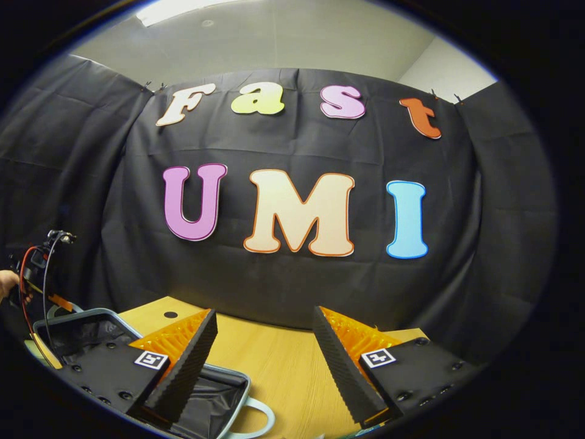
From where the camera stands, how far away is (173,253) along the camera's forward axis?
2.195ft

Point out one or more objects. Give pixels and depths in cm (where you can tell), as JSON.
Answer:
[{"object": "table", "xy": [273, 359], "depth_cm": 43.8}, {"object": "open lid", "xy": [77, 329]}, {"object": "pale handle", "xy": [261, 414]}, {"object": "suitcase", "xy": [218, 396]}]

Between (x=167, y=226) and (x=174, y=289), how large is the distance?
1.026 ft

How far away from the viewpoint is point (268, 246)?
65.0cm

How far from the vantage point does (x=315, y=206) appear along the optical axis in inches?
26.24

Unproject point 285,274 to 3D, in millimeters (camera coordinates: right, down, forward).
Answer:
(-21, 213, 647)

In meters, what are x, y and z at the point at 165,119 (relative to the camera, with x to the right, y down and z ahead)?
(-0.630, -0.605, 0.723)

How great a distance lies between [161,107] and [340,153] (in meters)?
1.015

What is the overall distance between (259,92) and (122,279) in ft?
4.181

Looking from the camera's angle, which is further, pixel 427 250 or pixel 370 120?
pixel 370 120

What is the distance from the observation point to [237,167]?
0.673 m

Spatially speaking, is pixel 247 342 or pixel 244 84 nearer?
pixel 247 342

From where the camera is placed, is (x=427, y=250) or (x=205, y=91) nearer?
(x=427, y=250)

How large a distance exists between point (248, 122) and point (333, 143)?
1.158 ft

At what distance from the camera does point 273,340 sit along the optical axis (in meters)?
0.543

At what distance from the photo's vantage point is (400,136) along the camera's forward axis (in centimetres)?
66.7

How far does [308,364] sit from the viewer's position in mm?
426

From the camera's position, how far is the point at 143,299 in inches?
26.85
